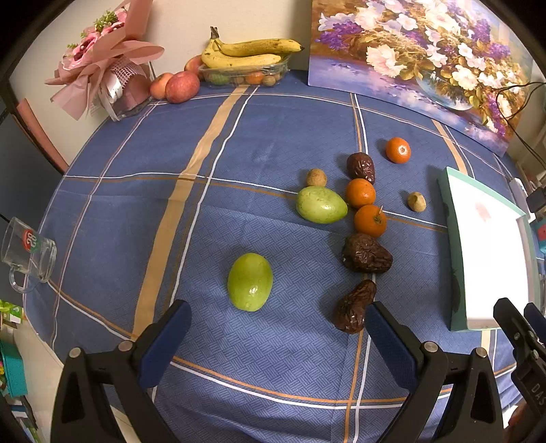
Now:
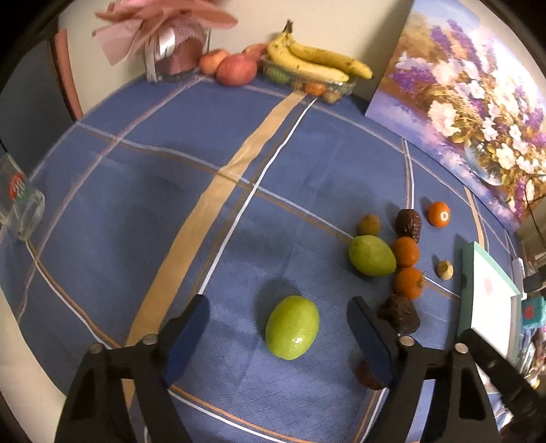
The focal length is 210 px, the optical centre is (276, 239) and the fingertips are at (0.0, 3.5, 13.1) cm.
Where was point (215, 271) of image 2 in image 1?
[188, 253]
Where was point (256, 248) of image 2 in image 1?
[215, 226]
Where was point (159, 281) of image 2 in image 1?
[149, 272]
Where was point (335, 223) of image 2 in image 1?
[283, 187]
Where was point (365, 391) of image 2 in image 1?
[348, 338]
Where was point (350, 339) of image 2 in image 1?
[317, 287]
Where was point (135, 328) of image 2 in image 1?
[138, 313]
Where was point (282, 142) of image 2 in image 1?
[228, 135]
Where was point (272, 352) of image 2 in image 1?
[238, 307]
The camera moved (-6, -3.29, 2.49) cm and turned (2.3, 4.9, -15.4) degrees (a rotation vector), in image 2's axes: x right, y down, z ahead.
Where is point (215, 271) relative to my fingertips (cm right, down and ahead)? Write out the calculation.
Same point in image 1: (188, 253)
Lens distortion: too large to triangulate
Depth ≈ 17.4 cm
Right of the camera ≈ -5.2 cm
Down from the camera ≈ 2.8 cm
Offset = (right, down, depth) - fingertips = (-5.2, 2.8, 17.4) - (0.0, 3.5, 13.1) = (-5.2, -0.7, 4.3) cm
Is that point where the fingertips would close? no
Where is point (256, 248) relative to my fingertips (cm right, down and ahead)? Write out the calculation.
Same point in image 1: (215, 226)
Lens distortion: small
With the camera's turn undone = (215, 226) rotated by (-2.3, -4.9, 15.4) degrees = (200, 216)
Disparity in x = 200 - 256 = -56 px
Pixels from centre = 200 - 276 = -76 px
Depth = (focal length · move right - pixels from centre · move ahead) / disparity = (210 · (-6) - (-76) · 2.49) / (-56) = (-1260 - (-189.24)) / (-56) = -1070.76 / (-56) = 19.1 cm
Right of the camera = (x - centre x) · depth / focal length = (256 - 276) · 19.1 / 210 = -1.8 cm
Down from the camera = (y - centre y) · depth / focal length = (248 - 239) · 19.1 / 210 = 0.8 cm
Offset = (right, down, depth) - fingertips = (-1.8, 0.8, 19.1) - (0.0, 3.5, 13.1) = (-1.8, -2.7, 6.0) cm
Is that point where the fingertips would close? no
